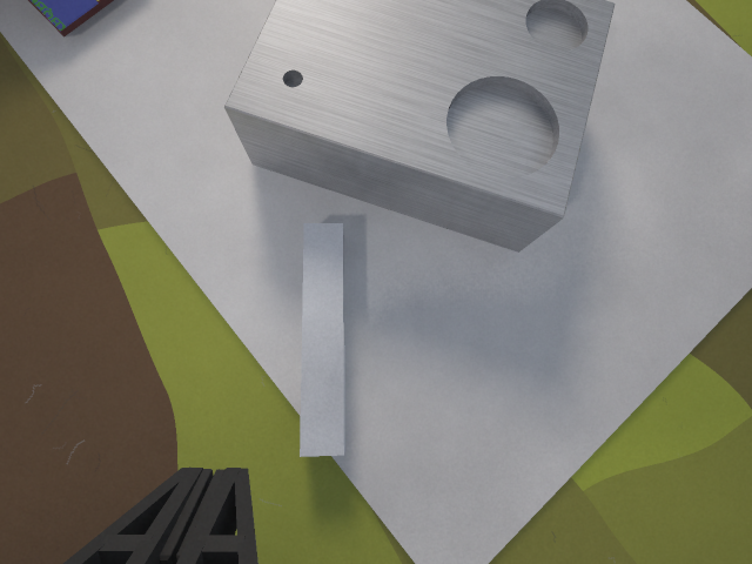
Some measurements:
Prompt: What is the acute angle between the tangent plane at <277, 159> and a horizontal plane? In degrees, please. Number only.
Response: 90

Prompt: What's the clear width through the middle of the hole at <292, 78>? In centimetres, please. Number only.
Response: 0.7

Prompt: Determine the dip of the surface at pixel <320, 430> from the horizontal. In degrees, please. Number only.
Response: 0

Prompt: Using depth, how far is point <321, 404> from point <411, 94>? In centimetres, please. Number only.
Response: 10.8

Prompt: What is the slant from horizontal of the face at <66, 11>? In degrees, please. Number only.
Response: 34

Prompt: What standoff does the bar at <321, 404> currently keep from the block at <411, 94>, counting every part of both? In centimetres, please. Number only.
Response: 1.6

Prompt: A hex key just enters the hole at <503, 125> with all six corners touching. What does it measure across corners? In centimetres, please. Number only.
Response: 3.8

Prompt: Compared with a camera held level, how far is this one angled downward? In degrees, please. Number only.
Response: 77

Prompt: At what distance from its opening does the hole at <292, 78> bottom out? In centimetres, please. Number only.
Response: 0.4

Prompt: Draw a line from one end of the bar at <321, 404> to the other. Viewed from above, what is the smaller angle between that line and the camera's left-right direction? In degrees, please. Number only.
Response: 89

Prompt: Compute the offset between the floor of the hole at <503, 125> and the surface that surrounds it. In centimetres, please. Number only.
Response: 0.5

